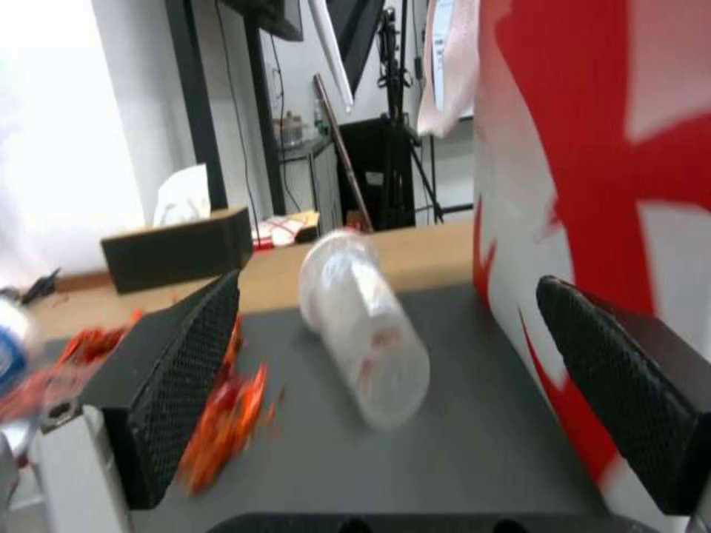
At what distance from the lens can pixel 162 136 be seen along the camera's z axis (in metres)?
0.806

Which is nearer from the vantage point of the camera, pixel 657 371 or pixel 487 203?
pixel 657 371

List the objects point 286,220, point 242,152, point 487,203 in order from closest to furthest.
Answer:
point 487,203 → point 242,152 → point 286,220

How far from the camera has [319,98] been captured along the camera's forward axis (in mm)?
2553

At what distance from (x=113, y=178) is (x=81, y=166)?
0.052 meters

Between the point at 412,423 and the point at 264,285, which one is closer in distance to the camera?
the point at 412,423

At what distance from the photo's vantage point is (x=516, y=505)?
8.14 inches

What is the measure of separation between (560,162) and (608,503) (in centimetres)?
14.1

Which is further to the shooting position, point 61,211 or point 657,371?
point 61,211

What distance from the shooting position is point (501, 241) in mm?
299

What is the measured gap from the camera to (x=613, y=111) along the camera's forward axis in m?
0.156

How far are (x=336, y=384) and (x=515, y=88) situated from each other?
229 millimetres

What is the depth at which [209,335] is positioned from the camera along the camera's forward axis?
99mm

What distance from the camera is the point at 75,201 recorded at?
2.200ft

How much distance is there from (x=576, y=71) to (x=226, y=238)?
0.559 metres

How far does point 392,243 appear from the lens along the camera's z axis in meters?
0.637

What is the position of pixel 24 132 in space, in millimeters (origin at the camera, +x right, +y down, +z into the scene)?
(-641, -199, 679)

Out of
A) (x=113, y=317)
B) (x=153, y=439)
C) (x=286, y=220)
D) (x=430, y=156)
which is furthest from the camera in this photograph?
(x=430, y=156)

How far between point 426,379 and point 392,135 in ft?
5.999

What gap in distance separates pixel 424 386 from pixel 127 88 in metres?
0.753

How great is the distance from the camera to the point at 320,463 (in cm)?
25.5

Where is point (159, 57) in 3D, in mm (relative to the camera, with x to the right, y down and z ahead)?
(-452, -363, 807)

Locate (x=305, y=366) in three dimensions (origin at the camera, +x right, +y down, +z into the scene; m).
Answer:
(-0.053, 0.073, 0.358)
